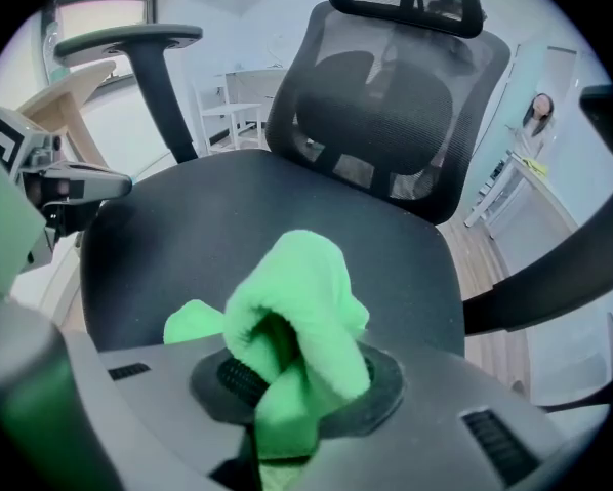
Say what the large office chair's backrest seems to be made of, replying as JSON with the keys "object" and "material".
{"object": "backrest", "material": "mesh"}

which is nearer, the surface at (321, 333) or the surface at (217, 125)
surface at (321, 333)

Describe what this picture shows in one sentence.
A gripper holds a crumpled green cloth in front of a black office chair, with white furniture and a person in the background.

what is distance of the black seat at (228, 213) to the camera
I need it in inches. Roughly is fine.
7

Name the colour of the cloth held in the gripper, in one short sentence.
The cloth is bright green.

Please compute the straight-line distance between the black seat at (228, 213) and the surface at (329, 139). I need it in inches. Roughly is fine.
12

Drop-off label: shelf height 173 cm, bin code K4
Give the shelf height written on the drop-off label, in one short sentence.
The shelf height on the label is 173 cm.

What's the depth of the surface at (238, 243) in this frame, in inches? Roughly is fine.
6

